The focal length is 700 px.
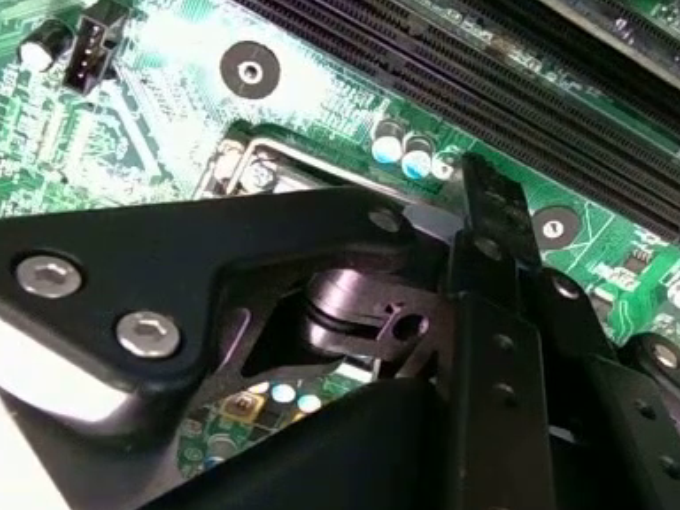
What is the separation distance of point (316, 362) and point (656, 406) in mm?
55

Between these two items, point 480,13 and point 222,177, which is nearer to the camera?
point 480,13

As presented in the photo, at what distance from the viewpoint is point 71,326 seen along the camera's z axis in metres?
0.07

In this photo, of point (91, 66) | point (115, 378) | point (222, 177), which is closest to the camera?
point (115, 378)

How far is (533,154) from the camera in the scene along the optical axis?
14.4 centimetres

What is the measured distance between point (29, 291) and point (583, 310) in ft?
0.28

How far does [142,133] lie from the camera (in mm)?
155

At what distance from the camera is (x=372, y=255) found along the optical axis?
4.31 inches

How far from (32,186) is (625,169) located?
131 millimetres

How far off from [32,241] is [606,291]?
0.13 m

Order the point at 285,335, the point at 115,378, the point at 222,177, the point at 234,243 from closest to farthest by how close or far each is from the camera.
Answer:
the point at 115,378 < the point at 234,243 < the point at 285,335 < the point at 222,177

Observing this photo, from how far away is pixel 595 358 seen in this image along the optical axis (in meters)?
0.10

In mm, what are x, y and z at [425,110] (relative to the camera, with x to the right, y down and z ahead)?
(18, -30, 146)

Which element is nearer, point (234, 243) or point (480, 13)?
point (234, 243)

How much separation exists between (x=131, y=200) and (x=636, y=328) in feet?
0.41

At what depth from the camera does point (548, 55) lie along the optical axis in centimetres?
13.4

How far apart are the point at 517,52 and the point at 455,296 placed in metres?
0.06

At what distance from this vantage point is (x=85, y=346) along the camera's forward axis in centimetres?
7.1

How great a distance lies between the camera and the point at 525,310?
11.4 centimetres

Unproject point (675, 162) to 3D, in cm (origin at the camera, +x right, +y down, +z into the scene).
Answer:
(7.2, -2.0, 14.4)

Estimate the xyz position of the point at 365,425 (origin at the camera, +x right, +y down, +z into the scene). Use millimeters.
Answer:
(3, 20, 81)

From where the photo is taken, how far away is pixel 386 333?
0.12 metres
